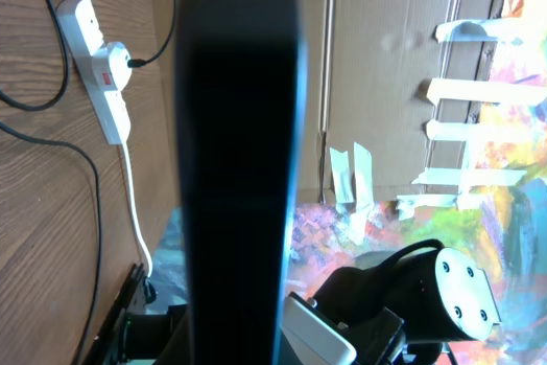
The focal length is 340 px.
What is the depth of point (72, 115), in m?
0.427
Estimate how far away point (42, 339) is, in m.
0.349
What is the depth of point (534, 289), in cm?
117.2
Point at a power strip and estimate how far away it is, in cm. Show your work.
Pixel: (101, 59)
Edges: (82, 77), (130, 57)
Span in pixels = sqrt((130 - 82)**2 + (77 - 57)**2) = 52 px
True span ~ 7.0 cm
Depth = focal length * true span / span in pixels = 340 * 7.0 / 52 = 45.8 cm
